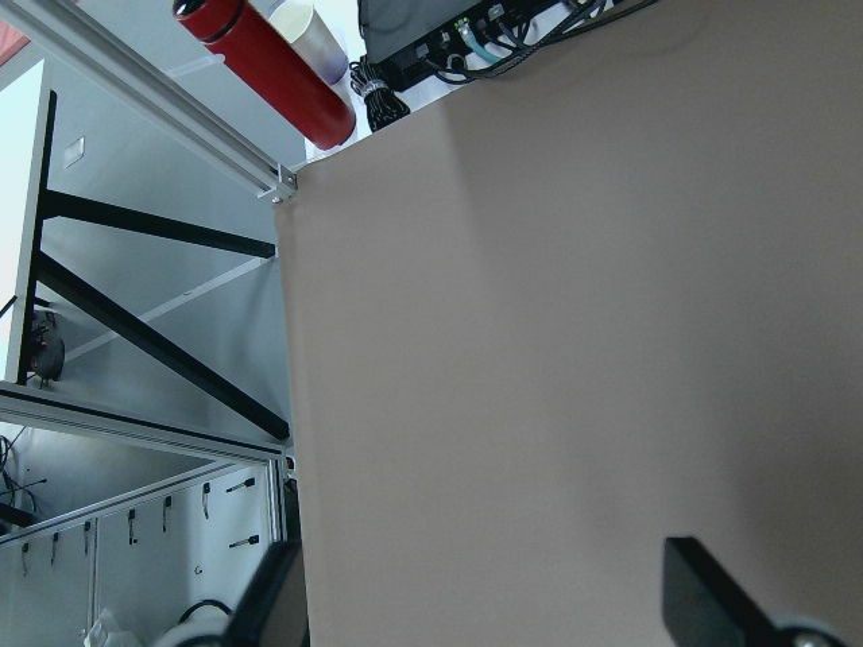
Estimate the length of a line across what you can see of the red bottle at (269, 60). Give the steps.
Real size ≈ 5.7 cm
Endpoints: (248, 83), (286, 43)
Size in the image = √((286 - 248)² + (83 - 43)²) = 55 px
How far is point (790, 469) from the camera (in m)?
0.39
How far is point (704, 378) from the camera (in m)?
0.43
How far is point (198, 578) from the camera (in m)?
1.54
